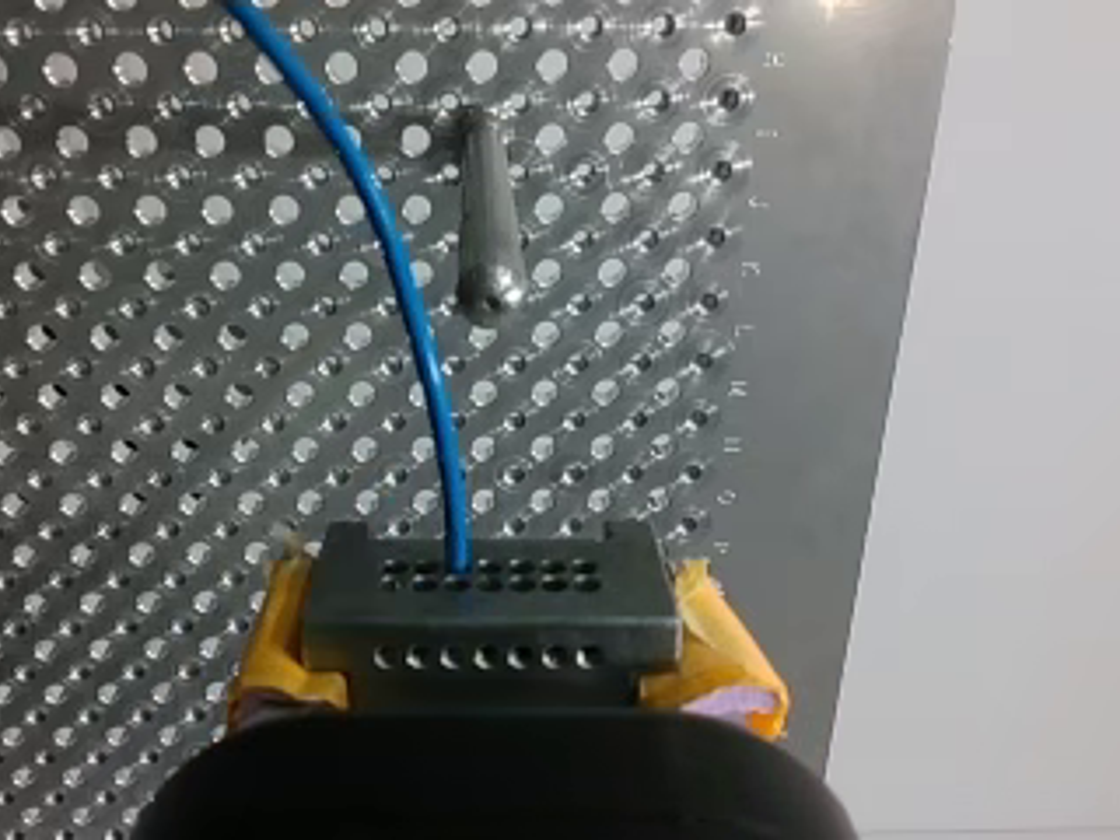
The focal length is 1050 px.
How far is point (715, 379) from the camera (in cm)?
34.2
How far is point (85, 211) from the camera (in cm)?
32.1
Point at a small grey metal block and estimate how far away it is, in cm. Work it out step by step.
Location: (540, 631)
Opposite edges: (306, 616), (677, 616)
Size in pixels = 677 - 306 = 371 px
True size ≈ 4.1 cm
Distance = focal length * true size / size in pixels = 1050 * 4.1 / 371 = 11.6 cm
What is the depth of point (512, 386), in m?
0.343
